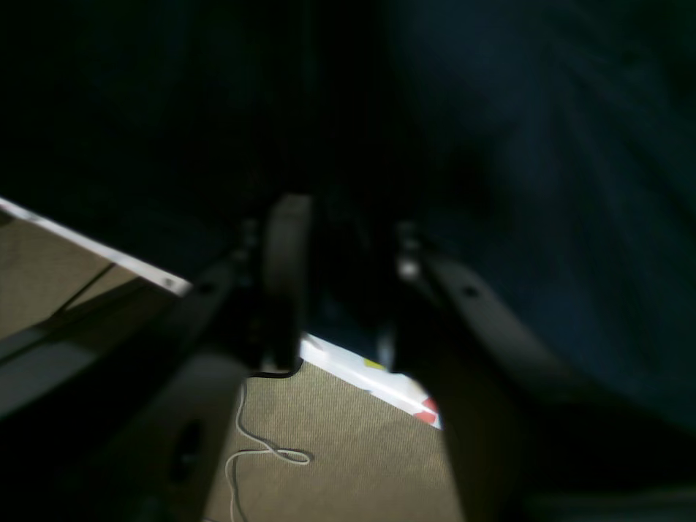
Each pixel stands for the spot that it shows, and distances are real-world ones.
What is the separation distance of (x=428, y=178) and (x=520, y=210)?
0.117 feet

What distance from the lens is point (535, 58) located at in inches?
5.31

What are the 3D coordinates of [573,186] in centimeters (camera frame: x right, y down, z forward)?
(8.0, -2.7, 14.5)

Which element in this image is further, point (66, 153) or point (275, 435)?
point (275, 435)

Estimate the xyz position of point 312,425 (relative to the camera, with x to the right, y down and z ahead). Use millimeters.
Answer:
(-91, 420, 1016)

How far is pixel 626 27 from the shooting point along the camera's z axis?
13.5cm

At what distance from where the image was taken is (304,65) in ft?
0.45

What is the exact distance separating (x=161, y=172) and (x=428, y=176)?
0.324 ft

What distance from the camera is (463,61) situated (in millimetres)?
136

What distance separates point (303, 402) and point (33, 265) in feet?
2.59

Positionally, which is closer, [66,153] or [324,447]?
[66,153]

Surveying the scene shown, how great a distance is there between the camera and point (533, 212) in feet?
0.48

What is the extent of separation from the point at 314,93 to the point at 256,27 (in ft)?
0.09

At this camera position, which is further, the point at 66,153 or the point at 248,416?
the point at 248,416

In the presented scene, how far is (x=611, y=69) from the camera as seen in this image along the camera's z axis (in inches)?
5.32

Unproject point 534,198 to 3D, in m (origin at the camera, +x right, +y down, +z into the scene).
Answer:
(0.067, -0.022, 0.147)

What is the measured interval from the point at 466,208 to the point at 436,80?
4.6 cm

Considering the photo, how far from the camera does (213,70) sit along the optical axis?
138mm

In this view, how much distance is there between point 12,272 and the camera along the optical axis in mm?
1023

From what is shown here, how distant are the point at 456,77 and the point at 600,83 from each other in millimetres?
48

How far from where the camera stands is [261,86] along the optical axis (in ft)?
0.46
